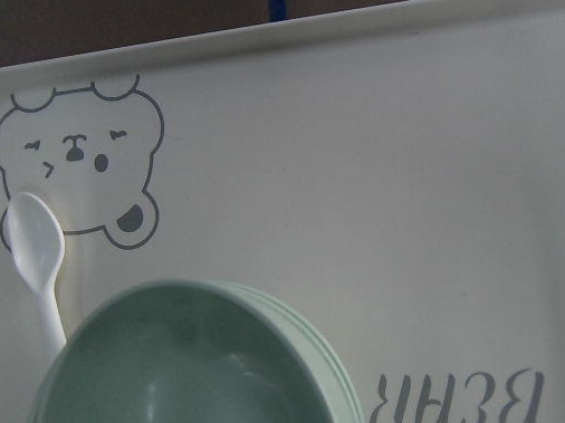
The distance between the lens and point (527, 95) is 0.247 meters.
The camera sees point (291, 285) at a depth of 0.266 meters.
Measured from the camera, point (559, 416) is 0.231 meters away.
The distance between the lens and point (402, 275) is 0.254 meters.
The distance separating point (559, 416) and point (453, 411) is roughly 0.047 meters.
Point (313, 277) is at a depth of 0.264 meters.
